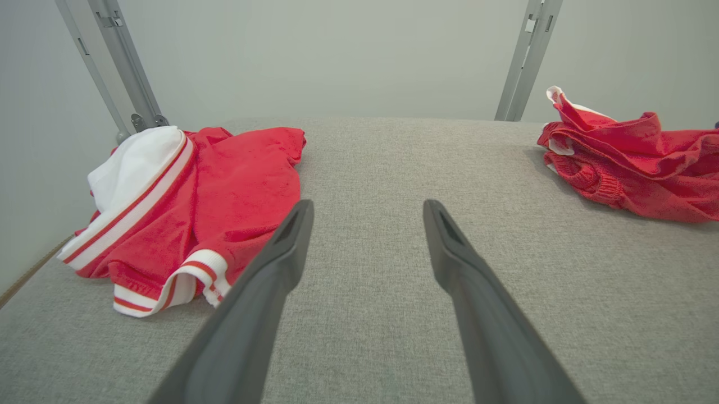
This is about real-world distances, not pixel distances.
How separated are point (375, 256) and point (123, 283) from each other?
183 millimetres

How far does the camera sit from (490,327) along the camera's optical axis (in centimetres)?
6.1

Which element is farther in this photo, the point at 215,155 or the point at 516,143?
the point at 516,143

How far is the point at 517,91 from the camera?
2.380 ft

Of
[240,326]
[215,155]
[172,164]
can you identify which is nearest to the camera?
[240,326]

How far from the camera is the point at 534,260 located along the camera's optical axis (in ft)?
0.70

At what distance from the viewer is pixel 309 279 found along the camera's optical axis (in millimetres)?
206

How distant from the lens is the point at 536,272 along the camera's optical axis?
207 mm

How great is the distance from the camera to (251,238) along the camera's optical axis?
0.20m

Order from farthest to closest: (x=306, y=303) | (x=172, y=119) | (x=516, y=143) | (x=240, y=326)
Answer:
(x=172, y=119) → (x=516, y=143) → (x=306, y=303) → (x=240, y=326)

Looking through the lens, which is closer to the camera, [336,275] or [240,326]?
[240,326]

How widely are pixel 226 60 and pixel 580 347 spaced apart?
85.1 cm

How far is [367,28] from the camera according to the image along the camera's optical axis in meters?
0.65

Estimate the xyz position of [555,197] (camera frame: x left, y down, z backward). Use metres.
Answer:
(-0.197, 0.005, -0.271)

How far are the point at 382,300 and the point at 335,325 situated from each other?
37 millimetres

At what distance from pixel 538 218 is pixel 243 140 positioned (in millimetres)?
311

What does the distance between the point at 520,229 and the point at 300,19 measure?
665mm

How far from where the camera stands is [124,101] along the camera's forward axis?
27.62 inches

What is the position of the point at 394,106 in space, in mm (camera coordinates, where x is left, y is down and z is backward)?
(-98, -241, -766)

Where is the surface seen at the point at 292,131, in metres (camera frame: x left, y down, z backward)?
(0.076, -0.071, -0.312)

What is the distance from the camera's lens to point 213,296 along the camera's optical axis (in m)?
0.17

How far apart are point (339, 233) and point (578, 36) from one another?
0.79 metres
